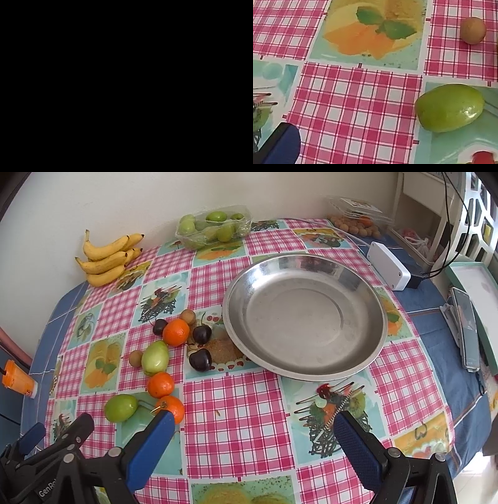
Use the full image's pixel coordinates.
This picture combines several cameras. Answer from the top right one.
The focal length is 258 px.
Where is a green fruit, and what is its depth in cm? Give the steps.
Pixel: (449, 107)
Opposite edges: (417, 118), (482, 95)
Size in pixels = sqrt((482 - 417)^2 + (118 - 95)^2) = 69 px
Physical size: about 5.5 cm
Depth = focal length * physical size / size in pixels = 258 * 5.5 / 69 = 20.6 cm
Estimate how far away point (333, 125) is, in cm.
22.0
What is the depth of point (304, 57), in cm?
25.9
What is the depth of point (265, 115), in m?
0.229
